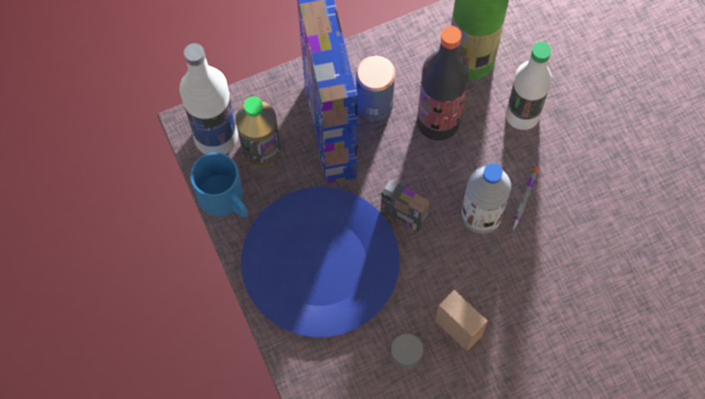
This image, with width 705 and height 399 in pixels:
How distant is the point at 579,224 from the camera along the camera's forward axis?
198.3 centimetres

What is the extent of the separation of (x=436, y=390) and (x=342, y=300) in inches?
8.33

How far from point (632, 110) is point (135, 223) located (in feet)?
3.92

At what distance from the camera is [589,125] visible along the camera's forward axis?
205.1 cm

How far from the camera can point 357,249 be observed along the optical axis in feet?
6.44

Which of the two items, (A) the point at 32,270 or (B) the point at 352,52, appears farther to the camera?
(A) the point at 32,270

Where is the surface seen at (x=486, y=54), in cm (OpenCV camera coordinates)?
(23.1, -24.9, 200.8)

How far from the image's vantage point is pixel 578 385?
187.9 cm

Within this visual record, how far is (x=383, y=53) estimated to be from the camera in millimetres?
2107

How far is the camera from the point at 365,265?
6.402 ft

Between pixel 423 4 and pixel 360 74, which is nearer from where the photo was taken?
pixel 360 74

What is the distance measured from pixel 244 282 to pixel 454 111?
0.45 meters

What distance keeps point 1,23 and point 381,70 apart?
4.363ft

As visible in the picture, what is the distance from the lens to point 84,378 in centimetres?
255.7

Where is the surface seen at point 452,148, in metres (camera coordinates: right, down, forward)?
(0.175, -0.089, 2.036)

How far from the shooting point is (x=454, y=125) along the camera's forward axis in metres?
2.01
